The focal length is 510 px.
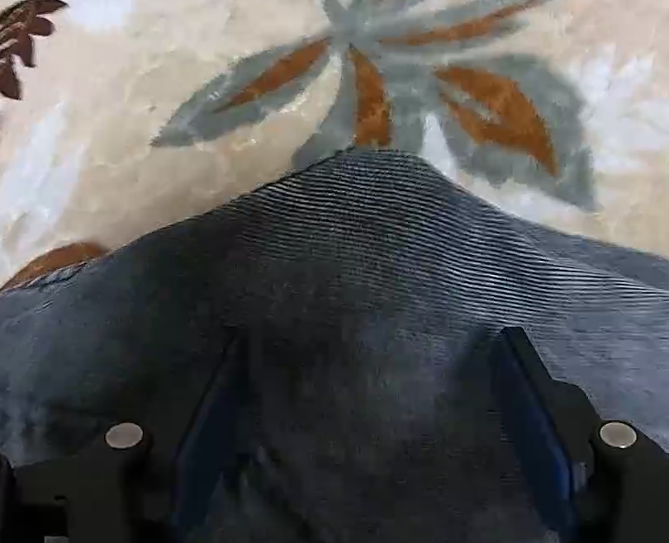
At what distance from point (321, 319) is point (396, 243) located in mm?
26

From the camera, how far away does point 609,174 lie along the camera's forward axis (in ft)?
0.497

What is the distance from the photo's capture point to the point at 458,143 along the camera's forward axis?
16.4cm

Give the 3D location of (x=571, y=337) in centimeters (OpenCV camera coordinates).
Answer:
(6.1, 1.9, 12.1)

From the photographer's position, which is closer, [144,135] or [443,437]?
[443,437]

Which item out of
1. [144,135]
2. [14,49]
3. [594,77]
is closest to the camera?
[594,77]

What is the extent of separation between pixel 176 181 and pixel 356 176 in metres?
0.077

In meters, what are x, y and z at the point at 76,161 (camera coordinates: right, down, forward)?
(-0.106, -0.042, 0.185)

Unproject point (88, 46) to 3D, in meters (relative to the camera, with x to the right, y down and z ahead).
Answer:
(-0.120, -0.103, 0.204)

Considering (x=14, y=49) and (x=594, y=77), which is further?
(x=14, y=49)

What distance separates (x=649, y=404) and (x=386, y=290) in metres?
0.078

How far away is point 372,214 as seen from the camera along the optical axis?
0.128 m

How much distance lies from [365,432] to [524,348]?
43mm

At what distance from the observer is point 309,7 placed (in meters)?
0.190

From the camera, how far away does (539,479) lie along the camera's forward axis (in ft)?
0.264

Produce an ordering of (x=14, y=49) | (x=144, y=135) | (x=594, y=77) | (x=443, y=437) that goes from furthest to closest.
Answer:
1. (x=14, y=49)
2. (x=144, y=135)
3. (x=594, y=77)
4. (x=443, y=437)

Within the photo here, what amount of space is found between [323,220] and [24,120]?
0.549ft

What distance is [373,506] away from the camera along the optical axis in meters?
0.115

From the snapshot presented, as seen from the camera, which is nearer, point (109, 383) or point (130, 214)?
point (109, 383)

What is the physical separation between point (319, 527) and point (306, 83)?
148 mm

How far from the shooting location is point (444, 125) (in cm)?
16.6

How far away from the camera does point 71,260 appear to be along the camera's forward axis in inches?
6.78

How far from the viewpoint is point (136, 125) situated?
185mm
